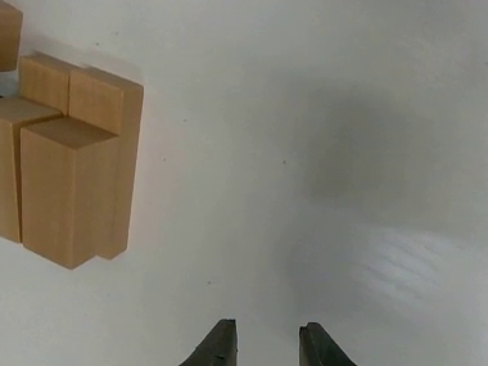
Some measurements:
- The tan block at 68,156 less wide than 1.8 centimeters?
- no
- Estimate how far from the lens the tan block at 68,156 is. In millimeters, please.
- 173 millimeters
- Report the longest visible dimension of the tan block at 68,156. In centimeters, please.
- 5.6 centimeters
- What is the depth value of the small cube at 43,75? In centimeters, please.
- 19.3 centimeters
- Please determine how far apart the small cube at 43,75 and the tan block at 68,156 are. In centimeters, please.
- 4.5 centimeters
